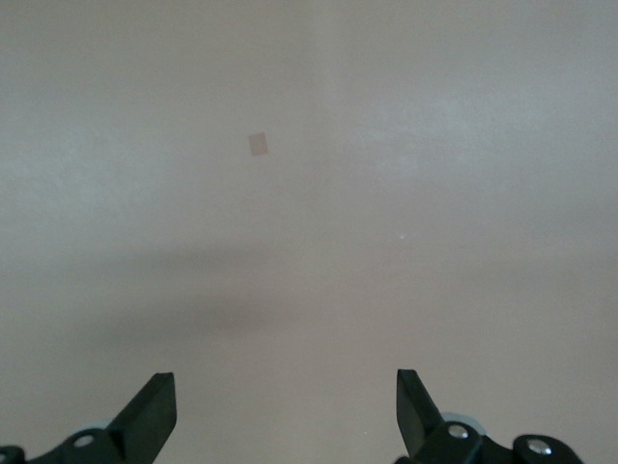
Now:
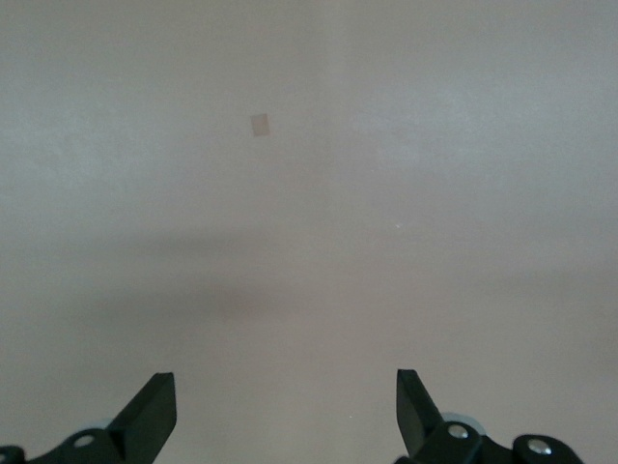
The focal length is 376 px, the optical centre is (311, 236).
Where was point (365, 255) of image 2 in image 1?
[370, 268]
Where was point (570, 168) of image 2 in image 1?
[571, 169]
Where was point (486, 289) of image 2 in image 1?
[494, 295]
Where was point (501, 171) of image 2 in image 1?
[502, 176]
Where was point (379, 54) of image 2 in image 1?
[372, 68]
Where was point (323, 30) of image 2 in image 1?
[315, 47]
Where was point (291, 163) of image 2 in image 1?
[291, 180]
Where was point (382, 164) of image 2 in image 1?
[382, 176]
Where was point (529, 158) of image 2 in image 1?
[529, 161]
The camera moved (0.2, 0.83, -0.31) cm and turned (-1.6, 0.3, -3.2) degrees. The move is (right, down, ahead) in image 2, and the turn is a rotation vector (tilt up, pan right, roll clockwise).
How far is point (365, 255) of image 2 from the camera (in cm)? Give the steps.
In image 1: (370, 268)
Lens distortion: small
Without the rotation = (370, 268) rotated by (1.6, -0.3, 3.2) degrees = (366, 261)
Parallax in y = 261 - 255 = 6 px, too small to triangulate
Depth ~ 55.9 cm
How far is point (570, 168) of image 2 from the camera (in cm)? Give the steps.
In image 1: (571, 169)
Lens distortion: small
Without the rotation = (571, 169) rotated by (1.6, -0.3, 3.2) degrees = (573, 173)
Parallax in y = 173 - 168 = 5 px, too small to triangulate
Depth ~ 53.4 cm
